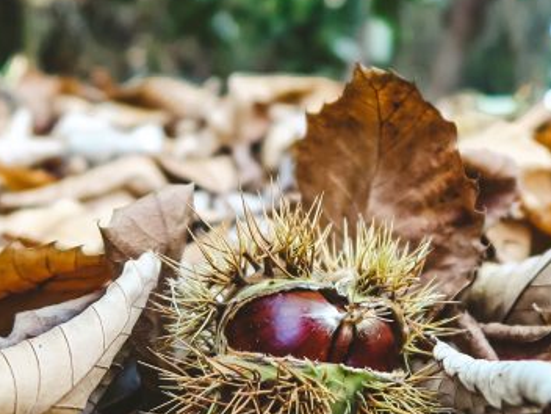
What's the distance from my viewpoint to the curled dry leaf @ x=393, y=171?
309 millimeters.

